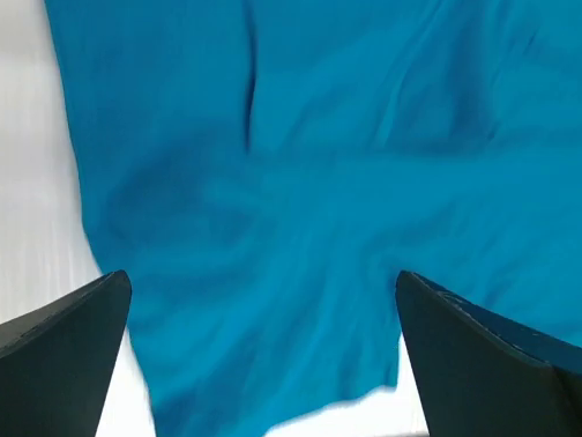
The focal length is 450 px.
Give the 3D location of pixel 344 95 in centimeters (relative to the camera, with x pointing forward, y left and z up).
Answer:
(25.4, -2.9, 6.7)

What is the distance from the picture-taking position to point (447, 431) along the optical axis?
4.27 inches

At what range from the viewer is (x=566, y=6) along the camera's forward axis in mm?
290

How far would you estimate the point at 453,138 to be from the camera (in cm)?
28.6

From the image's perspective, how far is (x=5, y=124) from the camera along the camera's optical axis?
0.198 metres

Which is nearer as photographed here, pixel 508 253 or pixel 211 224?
pixel 211 224

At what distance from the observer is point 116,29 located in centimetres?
20.6

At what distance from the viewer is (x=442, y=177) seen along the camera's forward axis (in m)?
0.288

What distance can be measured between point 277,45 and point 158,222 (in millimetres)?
110

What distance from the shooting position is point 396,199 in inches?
11.02

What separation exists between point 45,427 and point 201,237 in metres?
0.154

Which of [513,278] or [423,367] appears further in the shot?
[513,278]

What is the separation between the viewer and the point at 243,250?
9.90 inches

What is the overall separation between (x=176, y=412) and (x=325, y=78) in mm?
208

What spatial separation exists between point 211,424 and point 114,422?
0.185 ft

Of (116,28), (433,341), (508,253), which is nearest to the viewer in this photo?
(433,341)

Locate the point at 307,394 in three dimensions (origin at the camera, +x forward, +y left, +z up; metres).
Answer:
(0.290, -0.010, -0.114)

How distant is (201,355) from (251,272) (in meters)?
0.057

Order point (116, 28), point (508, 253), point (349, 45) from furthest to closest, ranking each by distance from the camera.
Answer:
1. point (508, 253)
2. point (349, 45)
3. point (116, 28)

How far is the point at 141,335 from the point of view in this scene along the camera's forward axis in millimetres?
241

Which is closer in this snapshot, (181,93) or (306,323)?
(181,93)

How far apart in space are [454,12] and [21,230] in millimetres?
262

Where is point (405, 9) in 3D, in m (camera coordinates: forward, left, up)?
(0.257, -0.063, 0.115)
